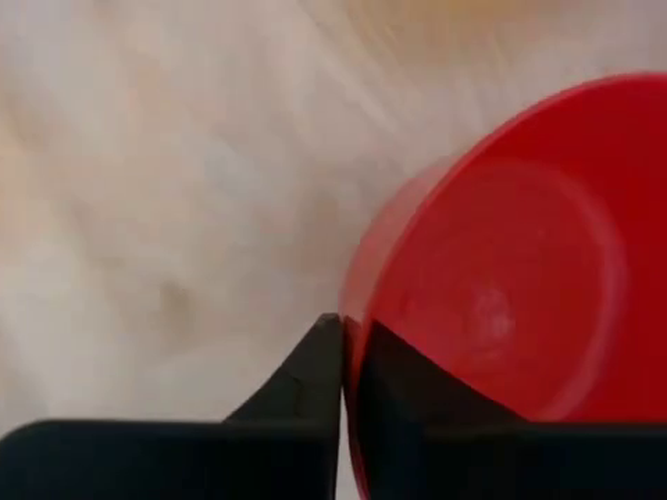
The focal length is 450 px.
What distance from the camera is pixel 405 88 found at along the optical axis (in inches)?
6.44

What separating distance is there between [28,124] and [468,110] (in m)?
0.17

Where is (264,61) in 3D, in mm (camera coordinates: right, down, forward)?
(-26, -70, 165)

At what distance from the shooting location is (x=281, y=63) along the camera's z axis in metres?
0.17

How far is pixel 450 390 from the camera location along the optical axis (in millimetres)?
69

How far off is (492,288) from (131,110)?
0.481 feet

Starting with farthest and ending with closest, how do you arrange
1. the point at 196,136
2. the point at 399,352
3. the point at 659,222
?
the point at 196,136
the point at 659,222
the point at 399,352

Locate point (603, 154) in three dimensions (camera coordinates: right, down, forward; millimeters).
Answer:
(75, -27, 132)

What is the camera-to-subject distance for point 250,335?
0.18m

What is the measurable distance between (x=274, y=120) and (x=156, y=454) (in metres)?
0.15

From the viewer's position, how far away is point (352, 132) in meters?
0.17

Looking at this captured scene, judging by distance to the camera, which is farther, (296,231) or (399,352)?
(296,231)

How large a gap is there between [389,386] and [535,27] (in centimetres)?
14.5

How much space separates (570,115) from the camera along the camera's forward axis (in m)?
0.12

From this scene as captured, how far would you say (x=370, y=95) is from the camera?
0.16 m

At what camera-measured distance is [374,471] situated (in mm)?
82

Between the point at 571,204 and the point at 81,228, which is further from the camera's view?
the point at 81,228

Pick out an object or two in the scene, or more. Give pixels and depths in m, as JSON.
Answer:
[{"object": "red bowl", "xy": [517, 264], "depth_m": 0.145}]
